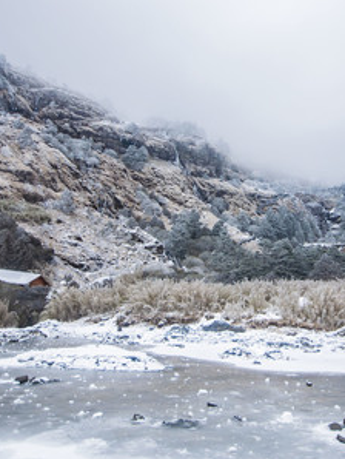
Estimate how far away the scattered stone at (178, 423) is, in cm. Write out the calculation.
Edge pixels: (161, 423), (200, 423)
True size: about 28.8 cm
Size in pixels = 200 - 161 = 39 px
Focal length: about 440 px
Depth = focal length * true size / size in pixels = 440 * 28.8 / 39 = 324.9 cm
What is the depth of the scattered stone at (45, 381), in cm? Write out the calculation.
Edge pixels: (29, 382), (60, 379)
True size: about 34.6 cm
Size in pixels = sqrt((60 - 29)^2 + (382 - 379)^2) = 31 px
Depth = focal length * true size / size in pixels = 440 * 34.6 / 31 = 491.1 cm
